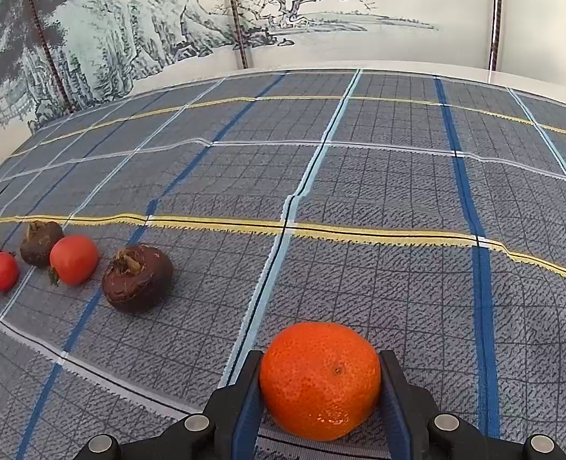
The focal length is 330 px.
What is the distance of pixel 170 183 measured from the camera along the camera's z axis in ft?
0.833

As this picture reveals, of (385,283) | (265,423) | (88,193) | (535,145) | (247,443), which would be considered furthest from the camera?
(88,193)

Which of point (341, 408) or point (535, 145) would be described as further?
point (535, 145)

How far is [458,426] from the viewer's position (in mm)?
65

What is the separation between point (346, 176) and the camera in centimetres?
22.0

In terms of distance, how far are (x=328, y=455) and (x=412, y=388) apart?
0.041 meters

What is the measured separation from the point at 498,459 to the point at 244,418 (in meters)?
0.068

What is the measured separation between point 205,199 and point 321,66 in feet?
1.103

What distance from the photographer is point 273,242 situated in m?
0.182

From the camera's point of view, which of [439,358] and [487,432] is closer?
[487,432]

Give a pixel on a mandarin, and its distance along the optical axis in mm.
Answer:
[320, 380], 91 mm

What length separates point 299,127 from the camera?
0.290 meters

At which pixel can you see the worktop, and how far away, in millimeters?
(425, 231), 169 millimeters

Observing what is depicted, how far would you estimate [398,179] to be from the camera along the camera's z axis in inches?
8.25

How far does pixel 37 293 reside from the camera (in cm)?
19.3

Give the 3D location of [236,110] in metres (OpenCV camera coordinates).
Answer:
(-0.054, -0.134, 0.353)

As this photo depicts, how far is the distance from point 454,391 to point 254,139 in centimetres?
24.7

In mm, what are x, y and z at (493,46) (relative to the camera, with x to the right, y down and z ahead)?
(377, -367, 465)

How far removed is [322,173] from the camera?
228 mm
